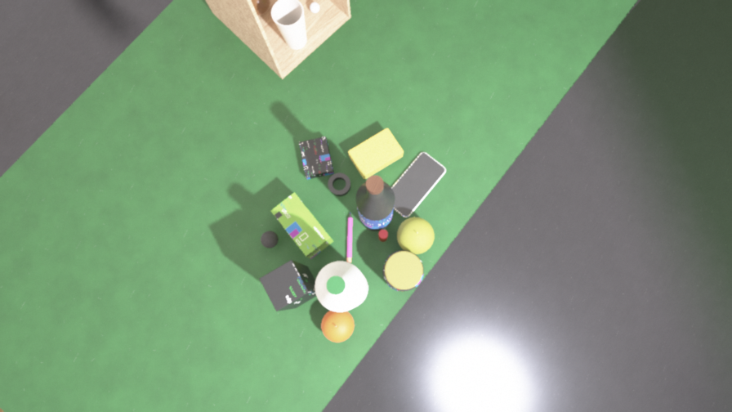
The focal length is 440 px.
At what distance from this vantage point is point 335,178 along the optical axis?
1.033m

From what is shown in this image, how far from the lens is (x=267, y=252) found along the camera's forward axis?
1.020m

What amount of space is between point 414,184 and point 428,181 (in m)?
0.034

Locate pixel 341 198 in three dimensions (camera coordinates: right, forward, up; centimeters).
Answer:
(-5.7, 104.1, 1.8)

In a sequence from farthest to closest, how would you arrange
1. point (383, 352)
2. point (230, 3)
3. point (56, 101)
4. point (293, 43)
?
1. point (56, 101)
2. point (383, 352)
3. point (293, 43)
4. point (230, 3)

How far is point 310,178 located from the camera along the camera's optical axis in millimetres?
1049

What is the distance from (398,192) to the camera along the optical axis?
3.384ft

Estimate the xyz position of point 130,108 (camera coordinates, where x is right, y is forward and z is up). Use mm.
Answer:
(-593, 1103, 246)

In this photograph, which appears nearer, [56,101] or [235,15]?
[235,15]

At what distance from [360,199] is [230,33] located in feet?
2.084

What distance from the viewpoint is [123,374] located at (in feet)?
3.199

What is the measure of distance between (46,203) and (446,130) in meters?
0.985

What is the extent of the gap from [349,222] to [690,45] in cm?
178.1

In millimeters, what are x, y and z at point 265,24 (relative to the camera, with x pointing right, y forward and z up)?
(-258, 1131, 467)

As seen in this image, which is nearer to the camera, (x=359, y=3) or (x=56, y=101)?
(x=359, y=3)

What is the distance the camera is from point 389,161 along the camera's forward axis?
1020 millimetres

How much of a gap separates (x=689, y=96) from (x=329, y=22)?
157.3 centimetres

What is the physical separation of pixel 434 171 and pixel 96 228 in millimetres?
814

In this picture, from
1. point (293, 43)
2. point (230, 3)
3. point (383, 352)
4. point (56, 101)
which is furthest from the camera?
point (56, 101)

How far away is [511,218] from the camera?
1.721 m

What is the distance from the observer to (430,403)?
1595 millimetres

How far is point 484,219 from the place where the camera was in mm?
1723

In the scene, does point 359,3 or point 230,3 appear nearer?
point 230,3
